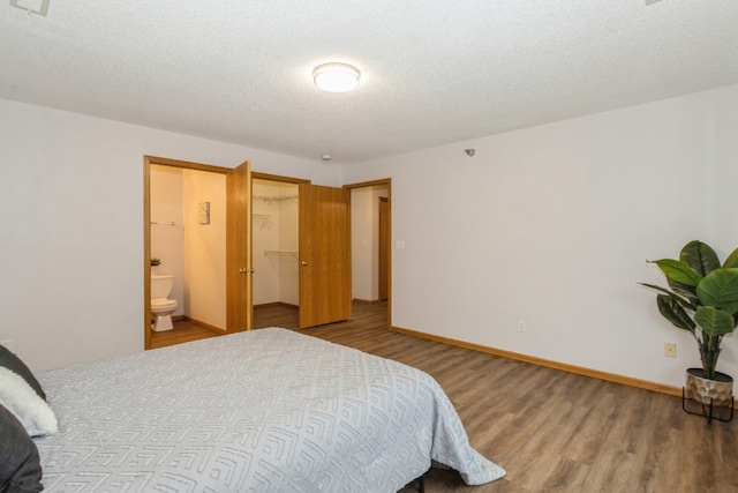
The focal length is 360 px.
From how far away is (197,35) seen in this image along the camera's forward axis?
2041 millimetres

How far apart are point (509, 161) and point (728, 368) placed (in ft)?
8.33

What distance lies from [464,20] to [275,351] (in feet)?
7.13

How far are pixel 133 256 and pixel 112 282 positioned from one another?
1.00 ft

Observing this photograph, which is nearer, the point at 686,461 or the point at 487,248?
the point at 686,461

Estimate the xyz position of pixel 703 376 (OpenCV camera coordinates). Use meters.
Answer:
(2.48, 0.96, 2.65)

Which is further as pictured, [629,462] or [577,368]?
[577,368]

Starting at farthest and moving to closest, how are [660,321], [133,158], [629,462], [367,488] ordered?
[133,158] > [660,321] > [629,462] > [367,488]

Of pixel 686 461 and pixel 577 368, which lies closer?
pixel 686 461

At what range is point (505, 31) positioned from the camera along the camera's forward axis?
2.01m

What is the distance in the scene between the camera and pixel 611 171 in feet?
10.7

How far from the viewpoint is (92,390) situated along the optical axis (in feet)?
5.43

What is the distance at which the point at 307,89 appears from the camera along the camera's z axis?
9.10 ft

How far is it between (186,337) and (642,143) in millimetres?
5387

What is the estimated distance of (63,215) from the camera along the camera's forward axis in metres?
3.31

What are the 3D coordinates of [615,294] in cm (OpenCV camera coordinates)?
(224, 44, 326)

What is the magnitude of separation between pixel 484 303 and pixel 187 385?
329cm

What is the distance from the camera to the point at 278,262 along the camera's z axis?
23.8ft

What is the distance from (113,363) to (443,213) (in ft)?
11.9

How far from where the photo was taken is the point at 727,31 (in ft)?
6.65

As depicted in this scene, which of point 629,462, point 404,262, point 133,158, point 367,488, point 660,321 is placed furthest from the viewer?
point 404,262

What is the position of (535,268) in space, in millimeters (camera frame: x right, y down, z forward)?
(1751, 230, 3762)

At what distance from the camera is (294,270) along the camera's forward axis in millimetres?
6910
